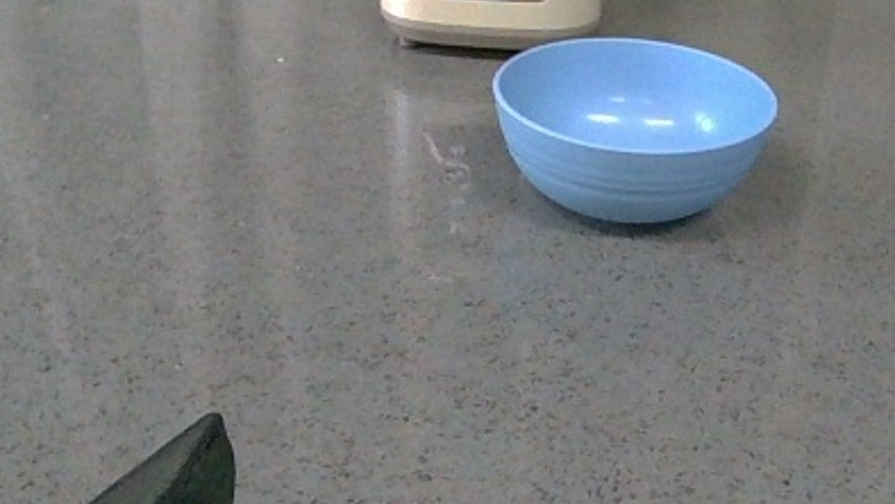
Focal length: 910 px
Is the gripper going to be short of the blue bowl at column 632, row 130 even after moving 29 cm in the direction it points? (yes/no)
Yes
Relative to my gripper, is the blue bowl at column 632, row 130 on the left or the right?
It's right for the blue bowl at column 632, row 130.
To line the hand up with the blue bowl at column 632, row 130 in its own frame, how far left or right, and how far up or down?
Move the gripper 5.4 cm right and 11.6 cm down.
